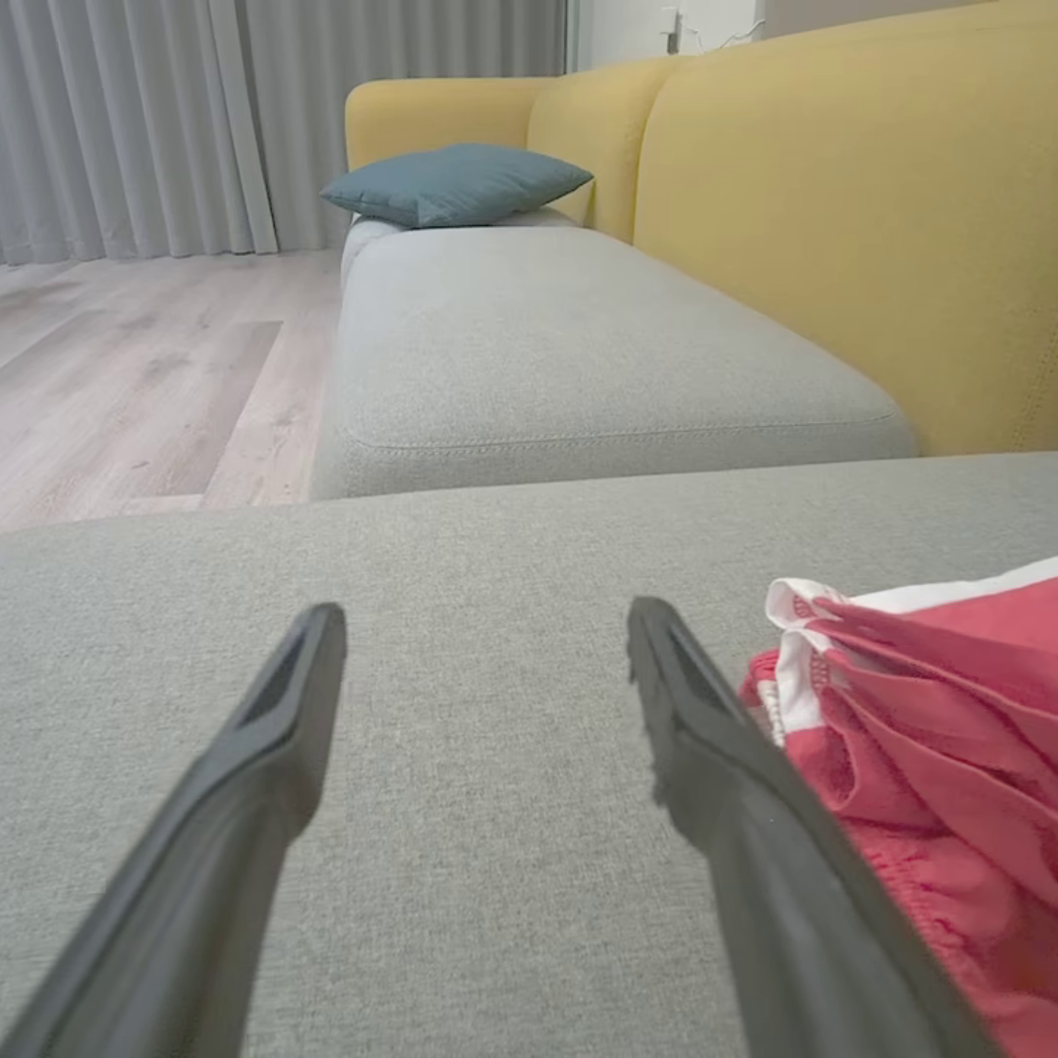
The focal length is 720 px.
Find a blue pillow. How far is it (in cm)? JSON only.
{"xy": [454, 178], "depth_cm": 157.7}
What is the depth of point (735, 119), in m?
1.06
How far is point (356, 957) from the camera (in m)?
0.20
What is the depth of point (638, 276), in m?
1.03
